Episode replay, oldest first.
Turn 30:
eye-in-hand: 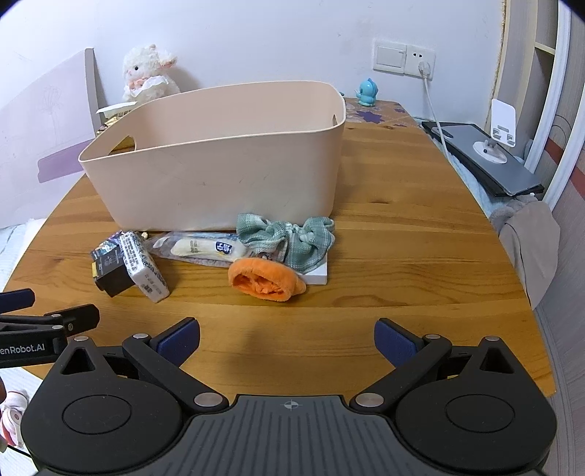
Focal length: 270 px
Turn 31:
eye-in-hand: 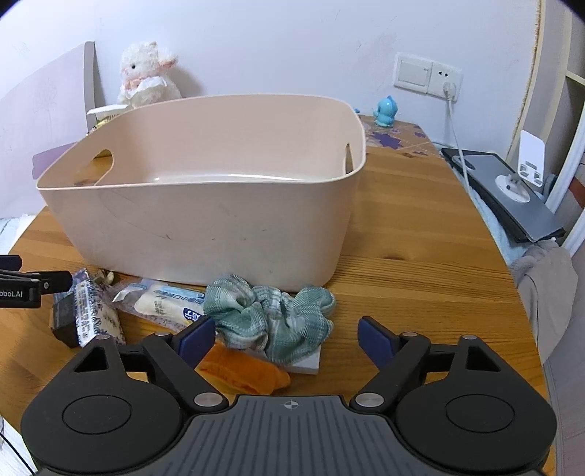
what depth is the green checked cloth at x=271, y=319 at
Close to 158 mm.
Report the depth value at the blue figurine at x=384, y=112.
Maybe 506 mm.
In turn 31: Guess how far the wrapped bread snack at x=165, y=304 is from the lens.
Depth: 201 mm.
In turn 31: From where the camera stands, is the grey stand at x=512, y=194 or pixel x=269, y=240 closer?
That would be pixel x=269, y=240.
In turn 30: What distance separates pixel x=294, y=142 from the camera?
Roughly 204 mm from the viewpoint.
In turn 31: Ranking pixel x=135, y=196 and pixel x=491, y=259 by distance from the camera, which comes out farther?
Pixel x=491, y=259 is the more distant one.
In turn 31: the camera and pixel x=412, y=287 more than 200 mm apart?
Yes.
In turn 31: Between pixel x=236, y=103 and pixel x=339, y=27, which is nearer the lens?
Pretty sure it's pixel x=236, y=103.
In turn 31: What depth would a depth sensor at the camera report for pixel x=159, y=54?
Estimated at 425 mm.
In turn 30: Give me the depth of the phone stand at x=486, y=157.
490 mm.
